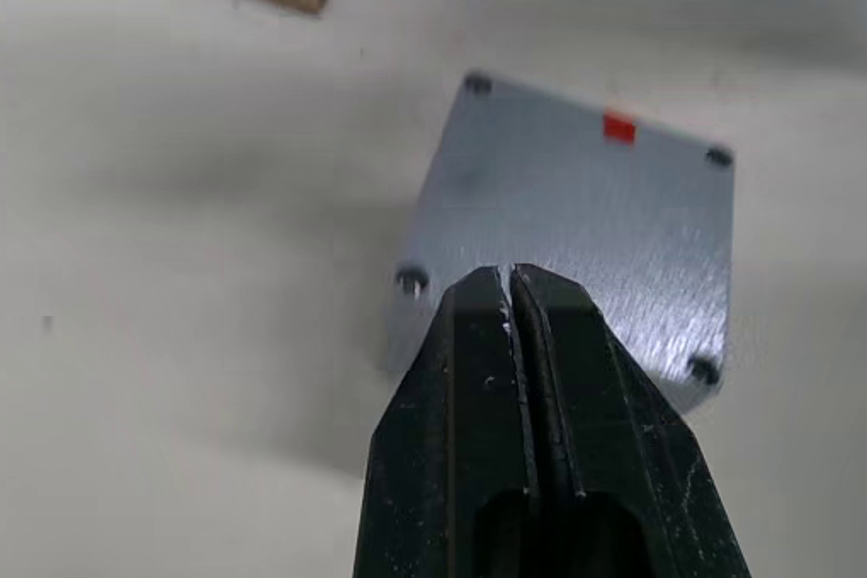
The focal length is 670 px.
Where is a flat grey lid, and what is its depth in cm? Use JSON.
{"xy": [577, 226], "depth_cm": 15.9}
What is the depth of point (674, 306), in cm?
15.2
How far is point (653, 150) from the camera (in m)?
0.174
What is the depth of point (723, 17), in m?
0.296
